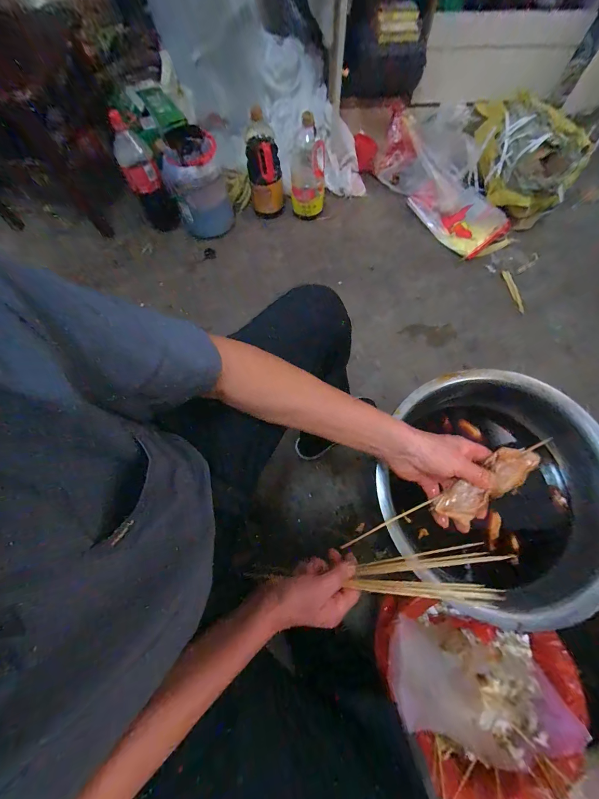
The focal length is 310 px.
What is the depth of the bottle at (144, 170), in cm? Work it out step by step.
Opposite edges: (113, 108), (168, 231)
Physical size ≈ 40.5 cm
Size in the image = √((168 - 113)² + (231 - 108)²) = 135 px
Depth = focal length × physical size / size in the image = 310 × 40.5 / 135 = 93.0 cm
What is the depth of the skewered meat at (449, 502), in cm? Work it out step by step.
Opposite edges: (342, 547), (550, 438)
Physical size ≈ 28.4 cm
Size in the image = √((550 - 342)² + (547 - 438)²) = 235 px
Depth = focal length × physical size / size in the image = 310 × 28.4 / 235 = 37.5 cm
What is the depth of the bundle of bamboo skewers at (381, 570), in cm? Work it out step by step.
Opposite edges: (245, 575), (510, 557)
Physical size ≈ 32.8 cm
Size in the image = √((510 - 245)² + (575 - 557)²) = 266 px
Depth = focal length × physical size / size in the image = 310 × 32.8 / 266 = 38.2 cm
